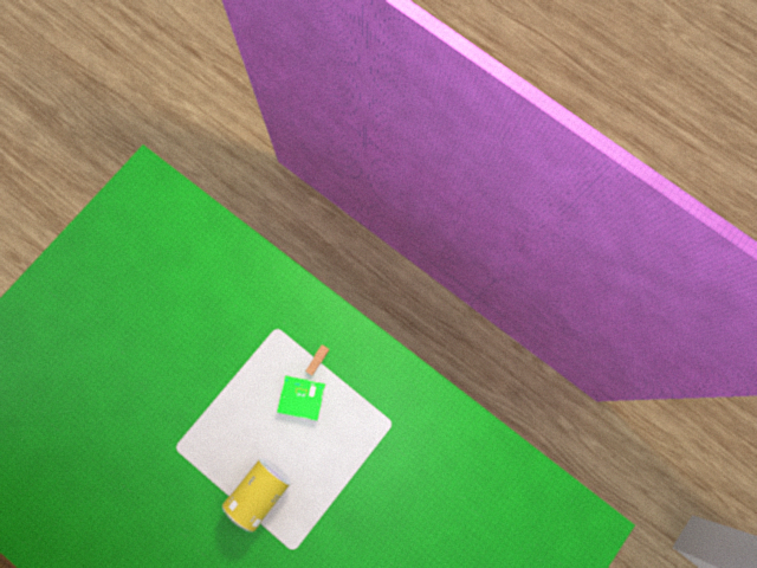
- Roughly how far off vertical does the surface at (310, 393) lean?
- about 90 deg
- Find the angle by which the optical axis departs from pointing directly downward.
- about 12 deg
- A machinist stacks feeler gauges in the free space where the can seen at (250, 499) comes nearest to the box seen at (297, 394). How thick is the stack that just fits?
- about 8.4 cm
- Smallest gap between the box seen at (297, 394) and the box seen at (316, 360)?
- about 0.9 cm
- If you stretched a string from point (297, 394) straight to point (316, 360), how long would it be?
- about 7.4 cm
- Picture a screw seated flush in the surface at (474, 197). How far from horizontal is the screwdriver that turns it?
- about 0 deg
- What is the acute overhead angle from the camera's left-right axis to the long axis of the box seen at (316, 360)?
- about 58 deg
